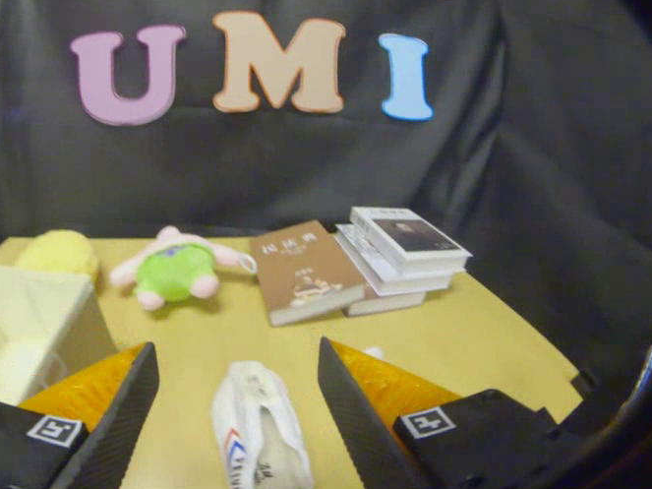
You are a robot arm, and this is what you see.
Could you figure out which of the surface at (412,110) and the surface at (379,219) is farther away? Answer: The surface at (412,110)
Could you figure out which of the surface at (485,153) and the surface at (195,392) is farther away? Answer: The surface at (485,153)
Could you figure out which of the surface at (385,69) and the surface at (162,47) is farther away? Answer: The surface at (385,69)
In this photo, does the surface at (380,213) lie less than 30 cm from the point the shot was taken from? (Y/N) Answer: N
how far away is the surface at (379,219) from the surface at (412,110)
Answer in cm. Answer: 44.9 cm
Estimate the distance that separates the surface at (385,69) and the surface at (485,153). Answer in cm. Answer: 49.7 cm
